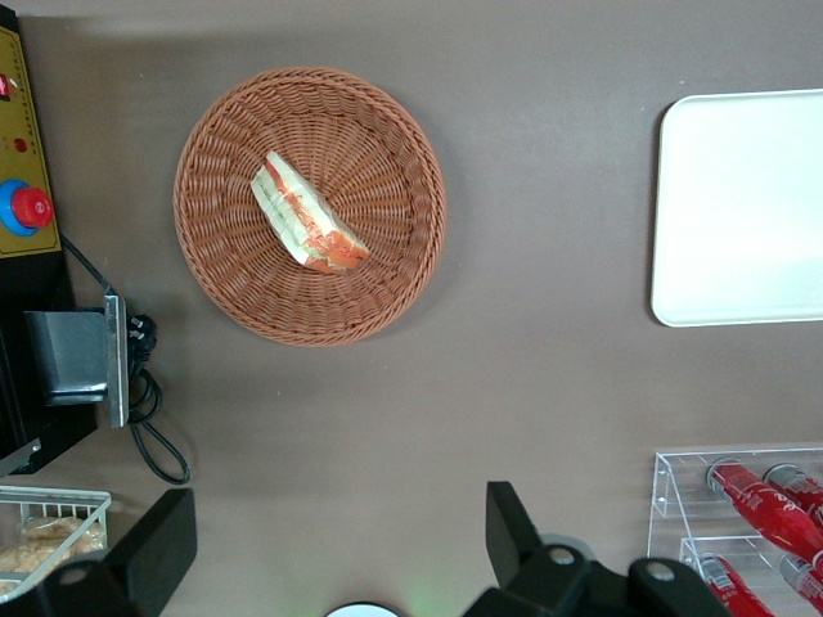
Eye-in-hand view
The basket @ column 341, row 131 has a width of 29.1 centimetres.
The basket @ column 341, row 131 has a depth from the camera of 55.9 centimetres.
